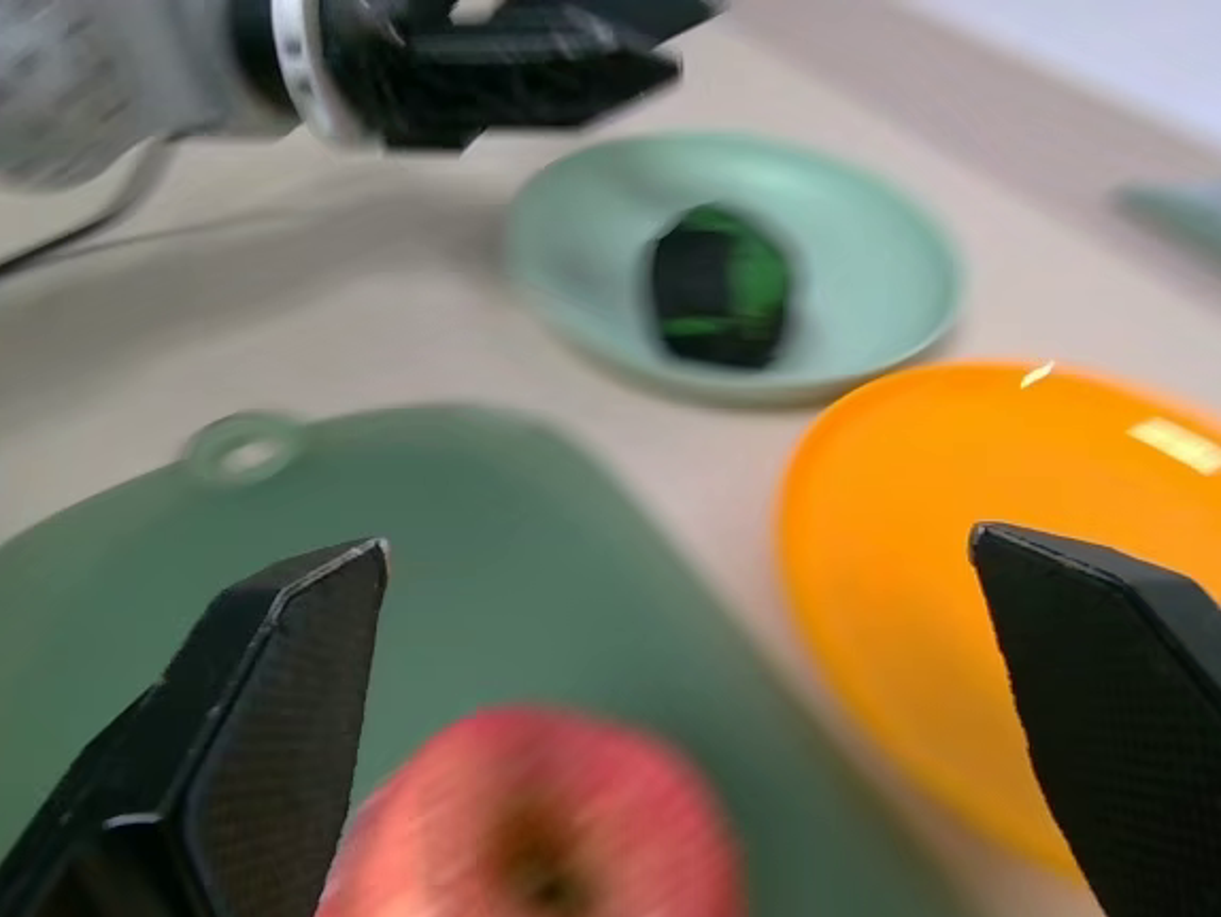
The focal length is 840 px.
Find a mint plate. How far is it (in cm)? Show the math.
Pixel: (868, 256)
Opposite edges: (507, 270), (960, 270)
Size in the image = 960 − 507 = 453 px
Physical size ≈ 19.9 cm
Distance = focal length × physical size ÷ size in the image = 840 × 19.9 ÷ 453 = 36.9 cm
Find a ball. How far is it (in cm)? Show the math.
Pixel: (717, 281)
Opposite edges: (650, 277), (789, 294)
Size in the image = √((789 − 650)² + (294 − 277)²) = 140 px
Physical size ≈ 5.4 cm
Distance = focal length × physical size ÷ size in the image = 840 × 5.4 ÷ 140 = 32.4 cm
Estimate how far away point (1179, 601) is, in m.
0.071
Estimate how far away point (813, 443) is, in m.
0.297
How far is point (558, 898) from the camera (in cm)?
13.7
